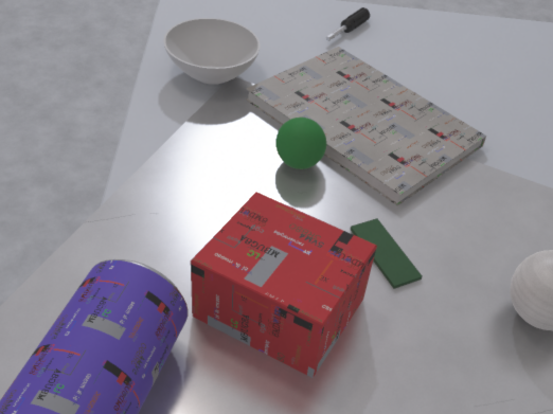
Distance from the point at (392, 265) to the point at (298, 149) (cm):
12.3
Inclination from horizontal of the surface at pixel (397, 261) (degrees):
0
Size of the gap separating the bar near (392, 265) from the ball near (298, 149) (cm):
6.7
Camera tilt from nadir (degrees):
47
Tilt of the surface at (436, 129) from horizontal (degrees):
0
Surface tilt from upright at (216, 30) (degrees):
29
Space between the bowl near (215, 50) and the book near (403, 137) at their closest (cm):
1.5
